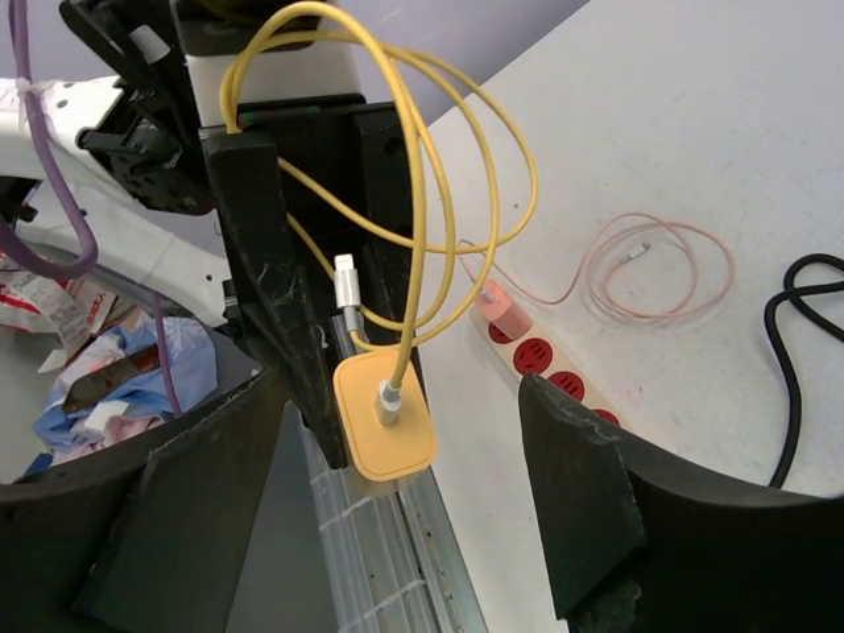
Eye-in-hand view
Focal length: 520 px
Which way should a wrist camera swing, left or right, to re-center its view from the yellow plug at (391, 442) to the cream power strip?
Right
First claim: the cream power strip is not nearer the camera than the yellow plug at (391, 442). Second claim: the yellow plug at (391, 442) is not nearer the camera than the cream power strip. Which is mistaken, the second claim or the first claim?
The second claim
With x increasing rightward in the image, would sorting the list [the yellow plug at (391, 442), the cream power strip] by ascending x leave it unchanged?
Yes
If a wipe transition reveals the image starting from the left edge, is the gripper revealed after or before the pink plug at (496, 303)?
Before
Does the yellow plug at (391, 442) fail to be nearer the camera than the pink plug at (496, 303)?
No
